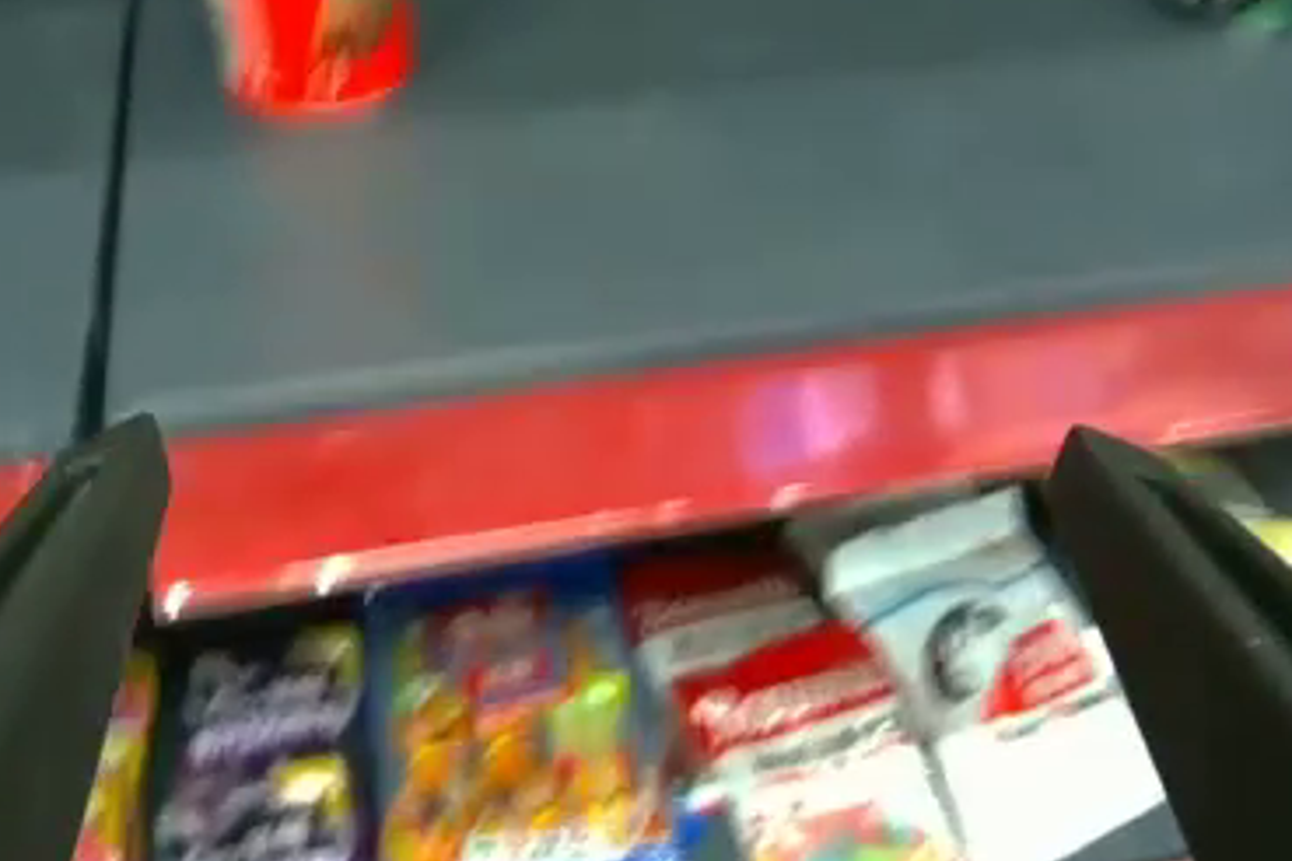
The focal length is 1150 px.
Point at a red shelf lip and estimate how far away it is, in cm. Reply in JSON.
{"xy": [365, 495], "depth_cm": 27.7}
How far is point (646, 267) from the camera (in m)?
0.315
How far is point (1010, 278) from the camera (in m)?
0.309
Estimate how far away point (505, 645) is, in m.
0.685
